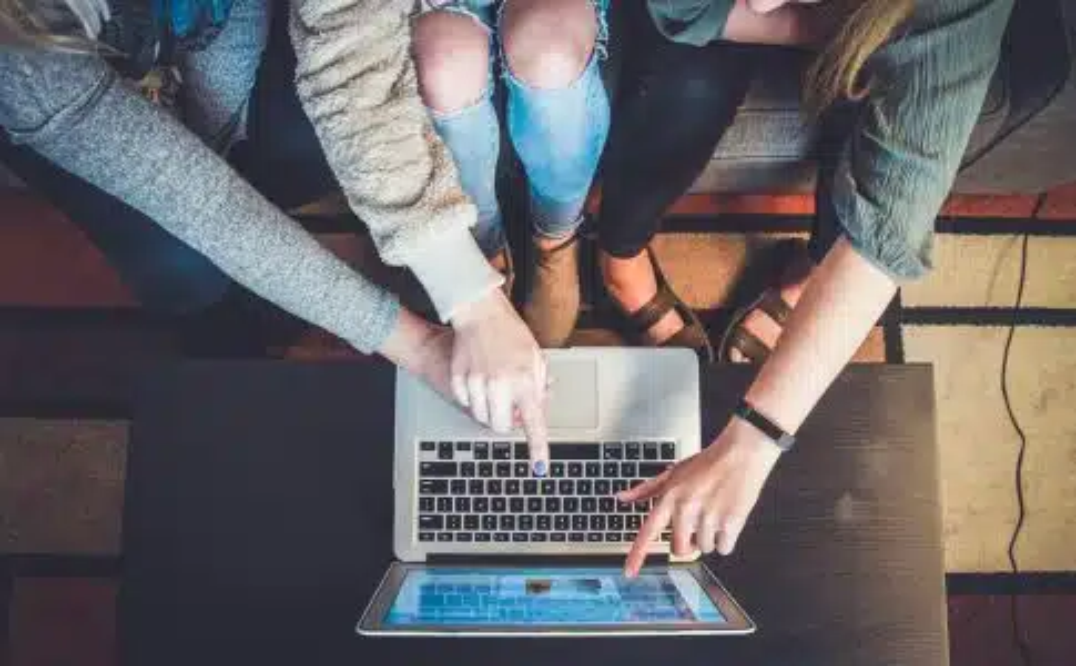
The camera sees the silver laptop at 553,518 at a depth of 1.539 m.
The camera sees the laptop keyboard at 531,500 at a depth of 1.539 m.
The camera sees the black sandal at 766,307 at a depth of 2.025 m.
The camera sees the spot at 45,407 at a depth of 2.073 m.
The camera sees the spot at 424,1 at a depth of 1.576 m.
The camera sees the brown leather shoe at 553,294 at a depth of 1.929 m.
